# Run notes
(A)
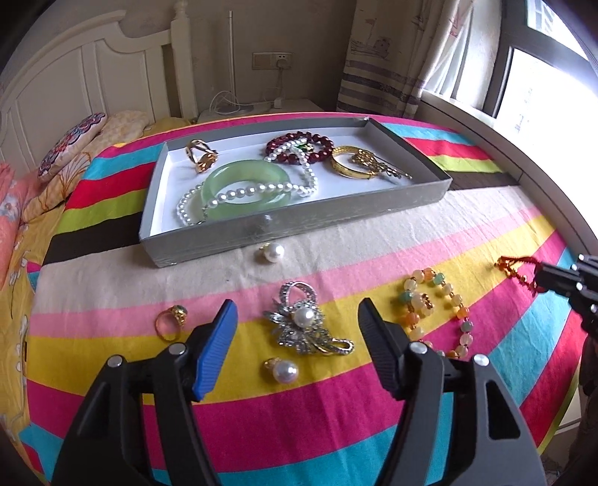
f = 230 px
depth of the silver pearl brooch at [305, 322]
4.9 inches
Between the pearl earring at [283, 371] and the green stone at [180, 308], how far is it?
2.8 inches
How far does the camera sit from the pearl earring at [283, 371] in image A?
4.1 inches
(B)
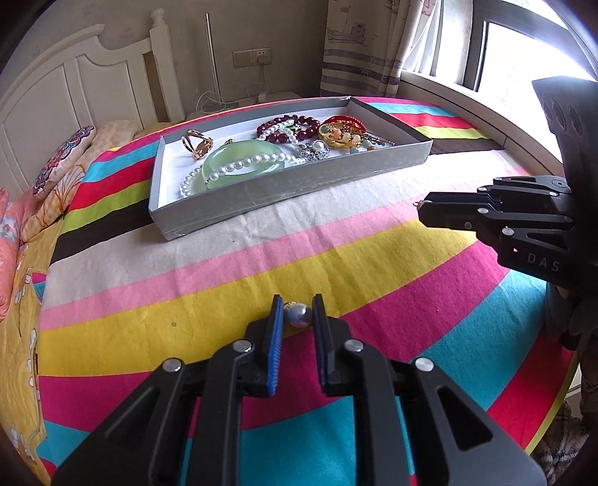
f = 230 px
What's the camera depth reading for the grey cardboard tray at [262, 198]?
6.9 inches
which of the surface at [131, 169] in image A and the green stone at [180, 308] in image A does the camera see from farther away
the surface at [131, 169] in image A
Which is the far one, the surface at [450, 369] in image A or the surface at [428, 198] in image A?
the surface at [428, 198] in image A
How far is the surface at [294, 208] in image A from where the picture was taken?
6.0 inches
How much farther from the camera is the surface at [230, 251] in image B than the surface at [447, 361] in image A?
3.6 inches
